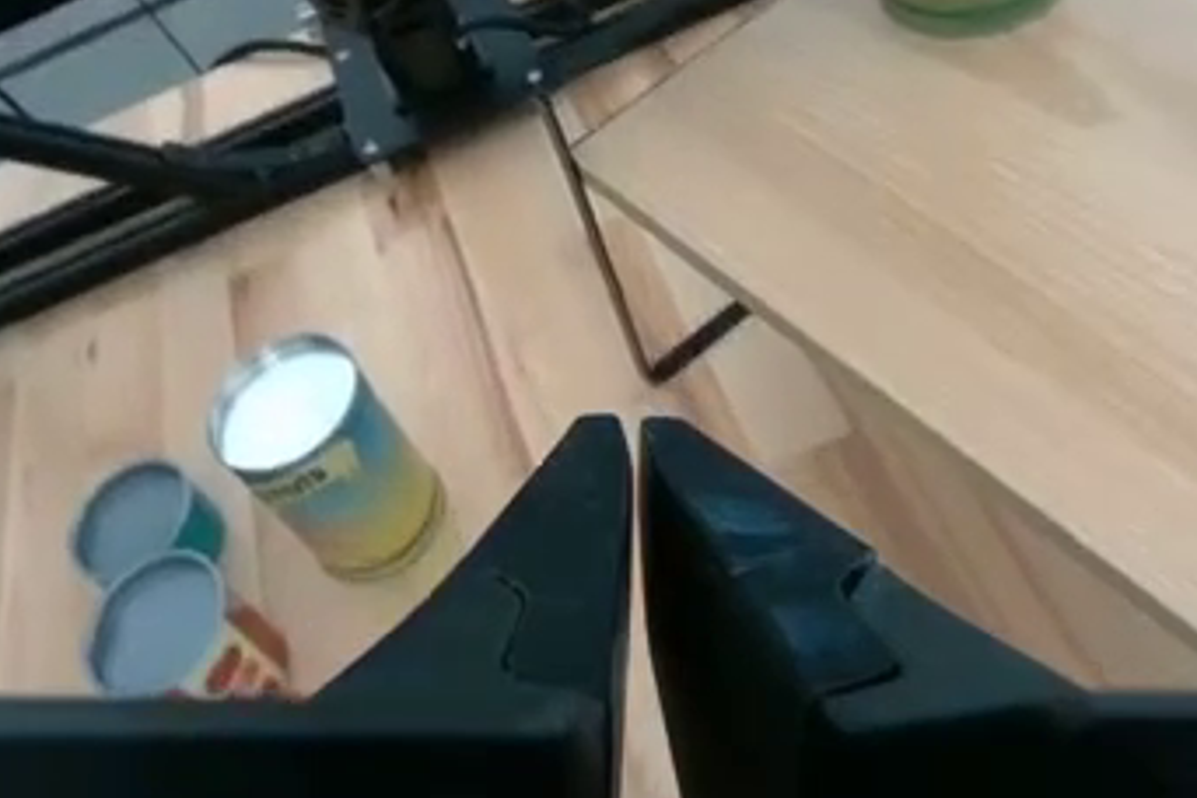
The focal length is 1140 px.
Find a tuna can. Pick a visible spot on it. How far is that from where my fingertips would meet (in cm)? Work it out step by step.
Where the fingertips would meet: at (639, 454), depth: about 10.9 cm
Tuna can: at (187, 642), depth: about 45.5 cm
Ahead = object depth - fingertip depth = 45.5 - 10.9 = 34.6 cm
Right of the fingertips: about -14.8 cm
Down from the fingertips: about 13.5 cm
Distance = sqrt(ahead^2 + right^2 + down^2) = sqrt(34.6^2 + (-14.8)^2 + 13.5^2) = 40.0 cm
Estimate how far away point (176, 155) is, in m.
0.679
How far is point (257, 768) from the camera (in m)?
0.035
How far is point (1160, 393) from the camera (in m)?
0.298
